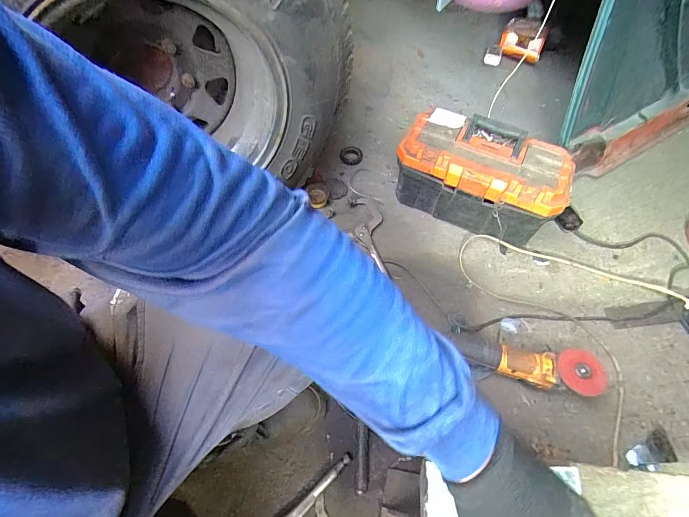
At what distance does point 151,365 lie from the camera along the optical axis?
1.175 ft

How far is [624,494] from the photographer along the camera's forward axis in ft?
1.320

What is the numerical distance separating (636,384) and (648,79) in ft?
2.893

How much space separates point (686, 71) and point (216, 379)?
5.207 ft

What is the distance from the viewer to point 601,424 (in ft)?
2.339

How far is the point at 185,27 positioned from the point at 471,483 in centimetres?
78.9

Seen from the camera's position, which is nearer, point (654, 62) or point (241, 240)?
point (241, 240)

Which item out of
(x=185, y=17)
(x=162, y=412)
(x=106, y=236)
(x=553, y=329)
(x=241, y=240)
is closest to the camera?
(x=106, y=236)

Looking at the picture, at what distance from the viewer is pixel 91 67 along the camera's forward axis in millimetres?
192

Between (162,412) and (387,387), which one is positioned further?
(162,412)

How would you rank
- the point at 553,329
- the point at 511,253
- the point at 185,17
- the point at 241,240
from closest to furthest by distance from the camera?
the point at 241,240, the point at 185,17, the point at 553,329, the point at 511,253

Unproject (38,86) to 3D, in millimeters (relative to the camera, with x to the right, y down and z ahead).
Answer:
(-138, -77, 163)

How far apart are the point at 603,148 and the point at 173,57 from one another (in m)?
1.119

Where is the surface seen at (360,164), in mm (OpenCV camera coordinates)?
(49, -286, 1095)

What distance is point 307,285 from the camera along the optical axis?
0.248 metres

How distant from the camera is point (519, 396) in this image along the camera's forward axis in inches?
28.90

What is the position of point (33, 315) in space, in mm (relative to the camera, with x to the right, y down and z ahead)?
(-203, 37, 236)

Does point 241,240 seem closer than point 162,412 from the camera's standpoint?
Yes

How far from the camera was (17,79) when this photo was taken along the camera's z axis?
15.8 centimetres

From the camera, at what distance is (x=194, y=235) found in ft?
0.733

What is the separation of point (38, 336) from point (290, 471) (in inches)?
21.25

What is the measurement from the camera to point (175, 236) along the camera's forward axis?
0.715 ft

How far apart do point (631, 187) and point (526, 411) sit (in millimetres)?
815
